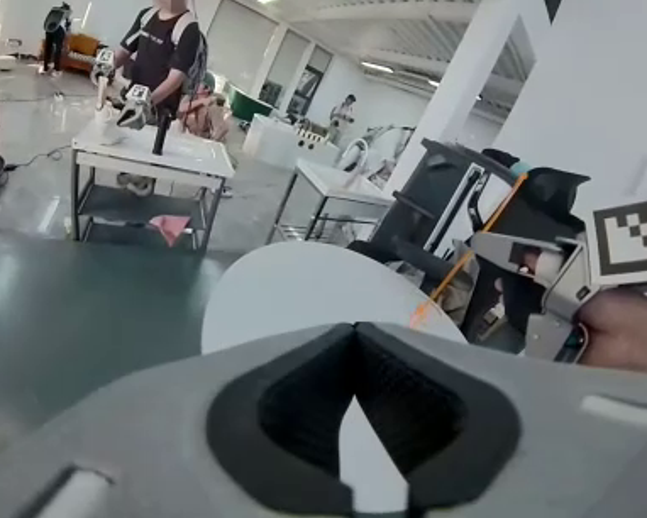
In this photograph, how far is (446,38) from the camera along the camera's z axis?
2.493m

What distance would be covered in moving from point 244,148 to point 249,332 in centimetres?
426.7

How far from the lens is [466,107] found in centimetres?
149.9

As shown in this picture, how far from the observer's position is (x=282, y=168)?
394.2cm

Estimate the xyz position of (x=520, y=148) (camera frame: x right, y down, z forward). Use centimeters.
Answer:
(185.5, -97.3, 182.5)

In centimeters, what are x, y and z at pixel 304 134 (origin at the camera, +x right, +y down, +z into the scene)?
(-35.2, -199.0, 380.9)

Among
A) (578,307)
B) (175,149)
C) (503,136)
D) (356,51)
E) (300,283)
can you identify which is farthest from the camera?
(356,51)

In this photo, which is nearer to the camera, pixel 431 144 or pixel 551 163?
pixel 431 144

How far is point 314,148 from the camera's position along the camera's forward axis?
4.053 m

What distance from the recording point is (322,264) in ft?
1.847

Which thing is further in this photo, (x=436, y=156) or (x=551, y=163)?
(x=551, y=163)

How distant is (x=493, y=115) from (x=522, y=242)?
5.428m

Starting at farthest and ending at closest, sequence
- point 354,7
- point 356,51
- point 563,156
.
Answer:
point 356,51 > point 354,7 > point 563,156

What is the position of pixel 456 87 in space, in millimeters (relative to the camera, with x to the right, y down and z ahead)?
(952, -1213, 1411)

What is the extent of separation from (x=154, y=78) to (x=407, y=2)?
3109 millimetres

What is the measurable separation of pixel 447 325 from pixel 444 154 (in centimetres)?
96.8

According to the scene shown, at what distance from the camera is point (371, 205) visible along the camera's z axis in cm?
181.6

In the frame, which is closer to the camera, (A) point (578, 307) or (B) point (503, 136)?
(A) point (578, 307)

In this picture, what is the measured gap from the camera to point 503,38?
117.3cm

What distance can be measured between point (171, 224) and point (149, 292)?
34.6 cm

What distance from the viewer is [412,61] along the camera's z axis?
3.753 meters

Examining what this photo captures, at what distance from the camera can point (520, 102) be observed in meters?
1.738

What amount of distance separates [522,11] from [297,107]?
4.491m
